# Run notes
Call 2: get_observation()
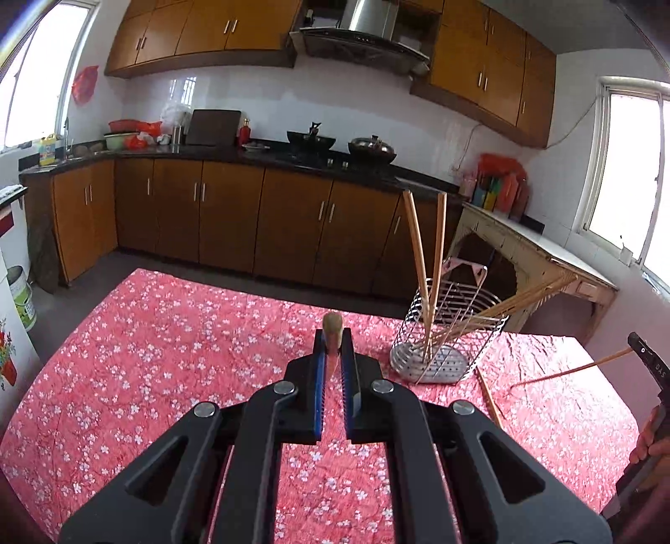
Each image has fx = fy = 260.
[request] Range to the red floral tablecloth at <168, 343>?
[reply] 0.29 m
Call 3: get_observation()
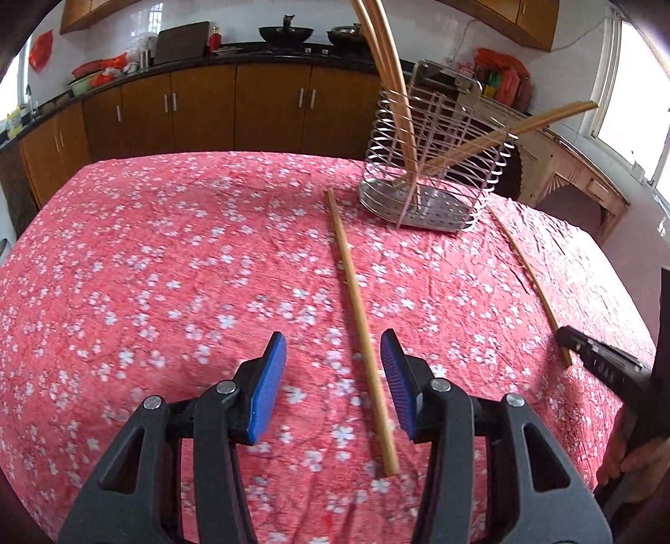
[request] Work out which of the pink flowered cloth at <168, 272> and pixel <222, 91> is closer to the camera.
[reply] the pink flowered cloth at <168, 272>
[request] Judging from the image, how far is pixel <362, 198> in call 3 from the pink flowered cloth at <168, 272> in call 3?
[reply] 0.19 m
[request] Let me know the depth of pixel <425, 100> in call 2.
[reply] 1.54 m
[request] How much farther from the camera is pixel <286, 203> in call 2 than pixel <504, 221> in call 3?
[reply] 1.03 m
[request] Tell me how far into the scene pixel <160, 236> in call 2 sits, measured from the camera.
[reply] 1.41 m
